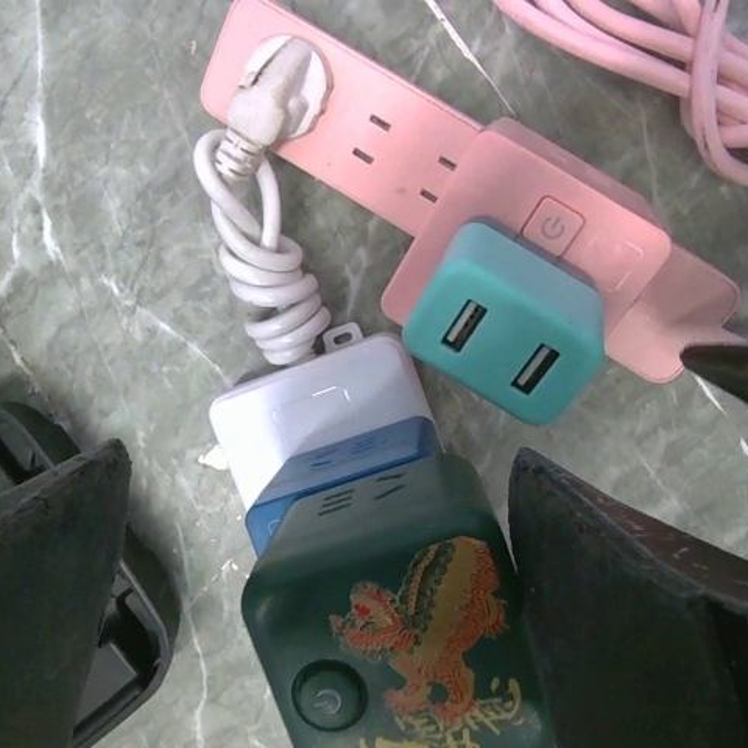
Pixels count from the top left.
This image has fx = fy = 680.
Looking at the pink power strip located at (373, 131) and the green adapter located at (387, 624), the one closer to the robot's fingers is the green adapter.
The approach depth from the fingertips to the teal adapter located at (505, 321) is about two centimetres.
